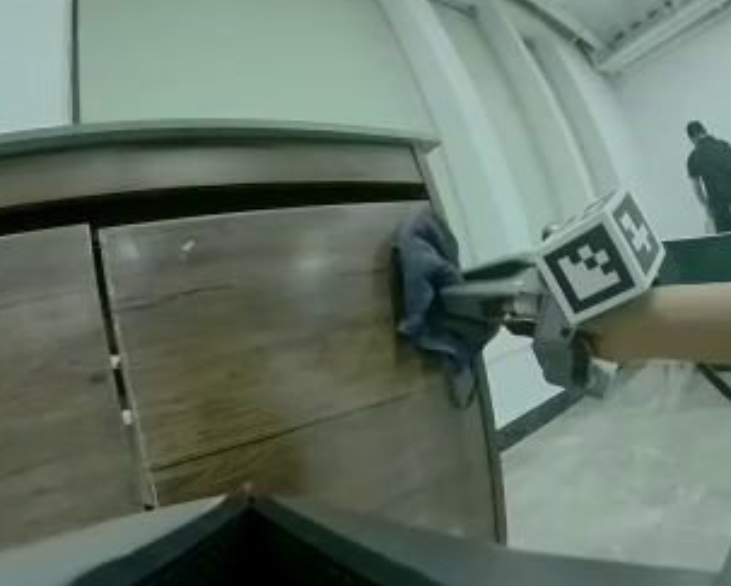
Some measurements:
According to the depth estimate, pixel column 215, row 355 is 270 mm from the camera.
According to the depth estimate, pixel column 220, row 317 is 279 mm from the camera.
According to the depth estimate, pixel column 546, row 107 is 2290 mm from the camera.
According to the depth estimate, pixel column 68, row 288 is 212 mm from the camera.
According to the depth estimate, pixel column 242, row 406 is 274 mm from the camera.
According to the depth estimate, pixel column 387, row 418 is 351 mm from the camera.
